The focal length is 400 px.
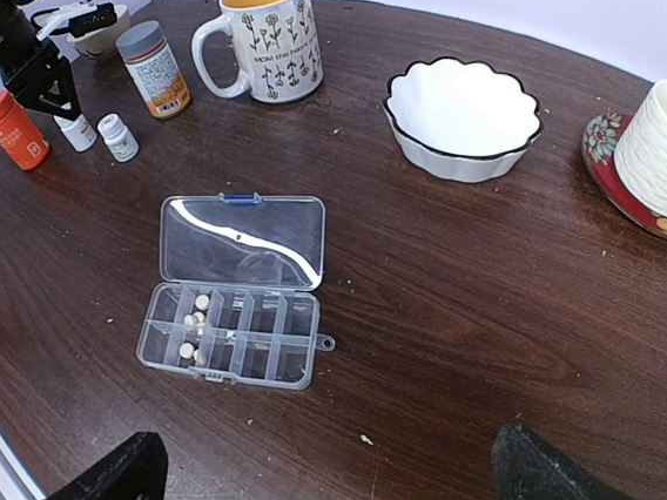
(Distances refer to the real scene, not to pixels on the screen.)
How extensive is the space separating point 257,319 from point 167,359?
0.074 m

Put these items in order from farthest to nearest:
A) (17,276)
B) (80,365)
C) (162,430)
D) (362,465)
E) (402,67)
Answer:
(402,67) > (17,276) > (80,365) > (162,430) > (362,465)

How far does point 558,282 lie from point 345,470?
20.1 centimetres

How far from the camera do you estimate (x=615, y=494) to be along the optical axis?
5.4 centimetres

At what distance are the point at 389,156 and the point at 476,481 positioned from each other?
0.884 ft

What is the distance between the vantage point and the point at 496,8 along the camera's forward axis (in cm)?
46.0

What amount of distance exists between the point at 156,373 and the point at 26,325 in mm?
166

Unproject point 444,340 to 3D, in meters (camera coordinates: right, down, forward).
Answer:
(0.075, 0.061, 0.257)

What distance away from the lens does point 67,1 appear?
1.798 feet

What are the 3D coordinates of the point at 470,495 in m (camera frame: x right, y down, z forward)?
(0.084, 0.150, 0.202)

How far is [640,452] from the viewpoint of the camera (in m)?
0.193

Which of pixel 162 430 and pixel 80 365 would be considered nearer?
pixel 162 430

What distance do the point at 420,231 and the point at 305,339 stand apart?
0.122 meters

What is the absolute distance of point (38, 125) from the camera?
48.1 centimetres

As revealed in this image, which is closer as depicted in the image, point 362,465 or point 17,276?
point 362,465

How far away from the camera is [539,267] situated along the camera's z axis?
0.906ft

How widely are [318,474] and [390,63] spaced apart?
1.368 ft

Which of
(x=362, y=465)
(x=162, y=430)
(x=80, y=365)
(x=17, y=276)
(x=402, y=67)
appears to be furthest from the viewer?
(x=402, y=67)

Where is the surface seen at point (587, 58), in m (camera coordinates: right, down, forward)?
(0.340, -0.253, 0.414)

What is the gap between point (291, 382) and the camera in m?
0.246

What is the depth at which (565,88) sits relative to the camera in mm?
381

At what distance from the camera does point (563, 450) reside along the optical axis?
0.678 ft
